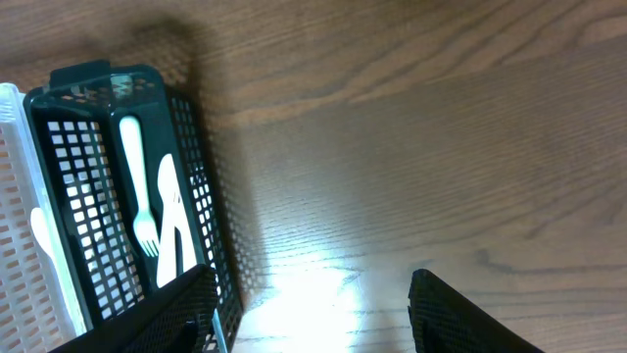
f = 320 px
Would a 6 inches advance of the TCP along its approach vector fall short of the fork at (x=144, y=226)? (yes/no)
Yes
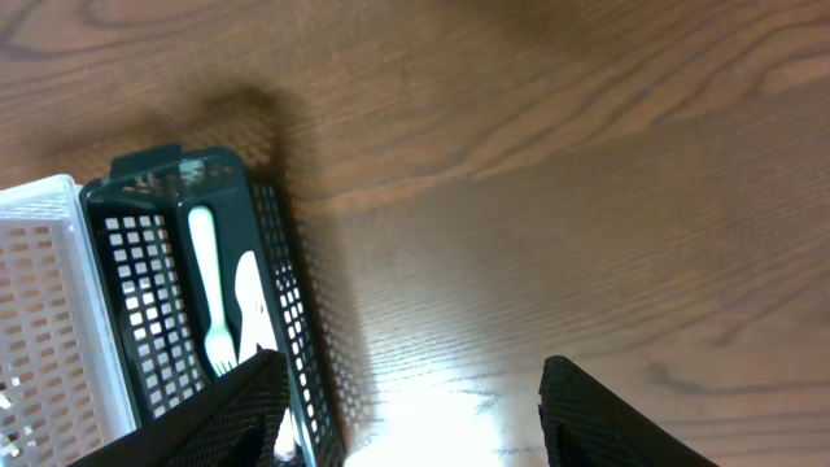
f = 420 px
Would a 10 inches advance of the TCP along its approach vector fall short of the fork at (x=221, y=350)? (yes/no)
No
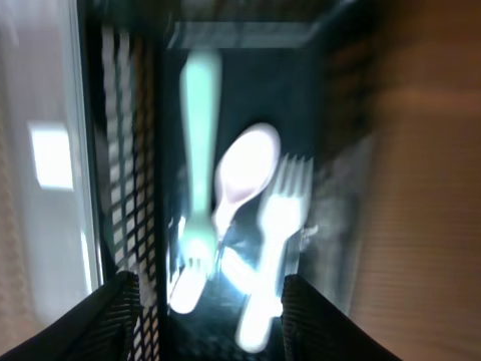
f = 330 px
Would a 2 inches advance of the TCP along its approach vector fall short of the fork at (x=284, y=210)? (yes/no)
Yes
